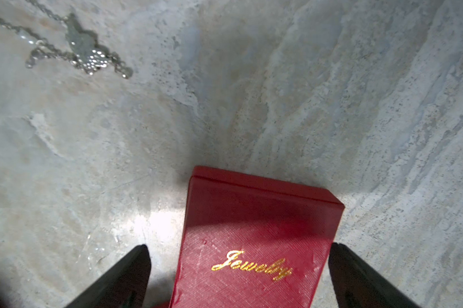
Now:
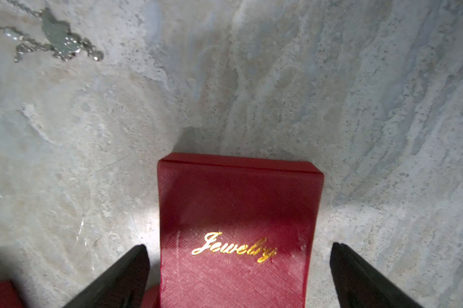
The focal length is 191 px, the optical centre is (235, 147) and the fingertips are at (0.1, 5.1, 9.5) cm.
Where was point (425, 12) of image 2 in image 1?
[436, 75]
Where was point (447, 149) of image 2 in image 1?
[436, 191]
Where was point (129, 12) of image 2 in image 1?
[166, 32]
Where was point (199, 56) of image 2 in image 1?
[233, 87]
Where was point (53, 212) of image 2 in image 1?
[54, 228]
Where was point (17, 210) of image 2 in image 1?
[10, 224]
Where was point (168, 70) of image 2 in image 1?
[200, 97]
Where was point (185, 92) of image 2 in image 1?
[215, 120]
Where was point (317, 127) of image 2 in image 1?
[334, 164]
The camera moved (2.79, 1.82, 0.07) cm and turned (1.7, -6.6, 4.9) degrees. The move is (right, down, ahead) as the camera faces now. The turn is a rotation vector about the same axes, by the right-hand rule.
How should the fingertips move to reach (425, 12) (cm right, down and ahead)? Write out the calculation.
Match in image 1: (436, 75)
Lens distortion: small
With the camera's turn undone = (436, 75) rotated by (-1.7, 6.6, -4.9) degrees = (478, 52)
Shift in x = 478 - 425 = 53 px
Pixels from centre = 478 - 235 = 243 px
Depth = (focal length * move right - pixels from centre * move ahead) / shift = (191 * 2.79 - 243 * 0.07) / 53 = (532.89 - 17.01) / 53 = 515.88 / 53 = 9.7 cm
Right of the camera ≈ 9.7 cm
Down from the camera ≈ -6.5 cm
Offset = (right, down, depth) - fingertips = (9.7, -6.5, 9.7) - (0.1, 5.1, 9.5) = (9.6, -11.6, 0.2) cm
Between the fingers? no
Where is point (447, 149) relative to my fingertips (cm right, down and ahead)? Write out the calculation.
Match in image 1: (436, 191)
Lens distortion: small
With the camera's turn undone = (436, 191) rotated by (-1.7, 6.6, -4.9) degrees = (495, 183)
Shift in x = 495 - 447 = 48 px
Pixels from centre = 495 - 235 = 260 px
Depth = (focal length * move right - pixels from centre * move ahead) / shift = (191 * 2.79 - 260 * 0.07) / 48 = (532.89 - 18.2) / 48 = 514.69 / 48 = 10.7 cm
Right of the camera = (x - centre x) * depth / focal length = (447 - 235) * 10.7 / 191 = 11.9 cm
Down from the camera = (y - centre y) * depth / focal length = (149 - 147) * 10.7 / 191 = 0.1 cm
Offset = (right, down, depth) - fingertips = (11.9, 0.1, 10.7) - (0.1, 5.1, 9.5) = (11.8, -5.0, 1.2) cm
Between the fingers? no
